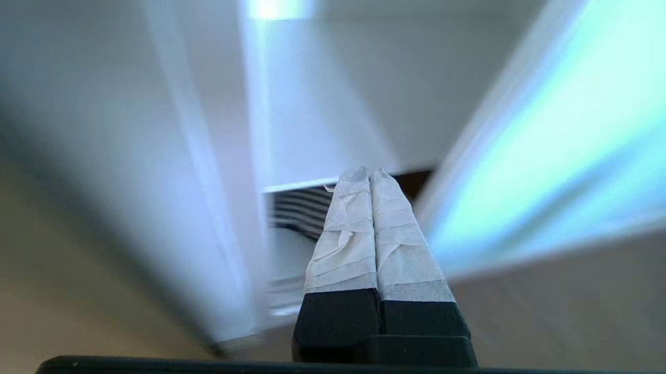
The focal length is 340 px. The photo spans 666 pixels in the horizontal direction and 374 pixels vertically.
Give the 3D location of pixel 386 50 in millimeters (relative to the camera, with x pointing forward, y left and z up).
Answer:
(850, -136, 352)

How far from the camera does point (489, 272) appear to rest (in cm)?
115.4

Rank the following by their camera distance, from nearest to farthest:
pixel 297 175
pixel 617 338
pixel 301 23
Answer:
pixel 297 175 → pixel 301 23 → pixel 617 338

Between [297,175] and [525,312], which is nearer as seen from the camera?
[297,175]

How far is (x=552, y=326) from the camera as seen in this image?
1.07m

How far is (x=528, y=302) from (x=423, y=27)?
92.8 cm

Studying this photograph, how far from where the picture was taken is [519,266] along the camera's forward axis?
118.1 centimetres

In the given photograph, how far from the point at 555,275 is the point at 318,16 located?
1150mm

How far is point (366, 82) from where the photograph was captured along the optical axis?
75.7 cm

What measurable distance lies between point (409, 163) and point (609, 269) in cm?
110.9

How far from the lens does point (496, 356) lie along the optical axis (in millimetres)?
1003

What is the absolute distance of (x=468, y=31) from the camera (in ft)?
3.09

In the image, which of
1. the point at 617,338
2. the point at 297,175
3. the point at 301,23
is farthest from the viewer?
the point at 617,338

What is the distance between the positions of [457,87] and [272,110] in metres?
0.43

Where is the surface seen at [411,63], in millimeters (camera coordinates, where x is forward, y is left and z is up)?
(831, -193, 312)

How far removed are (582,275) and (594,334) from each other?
0.681ft

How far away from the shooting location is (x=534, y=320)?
3.533 feet

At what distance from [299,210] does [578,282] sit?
100.2 cm

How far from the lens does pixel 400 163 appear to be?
0.62 metres

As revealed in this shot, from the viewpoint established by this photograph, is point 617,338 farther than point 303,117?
Yes

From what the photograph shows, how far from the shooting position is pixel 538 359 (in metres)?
1.01

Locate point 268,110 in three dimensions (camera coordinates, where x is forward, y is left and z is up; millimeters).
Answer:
(665, 126, 157)
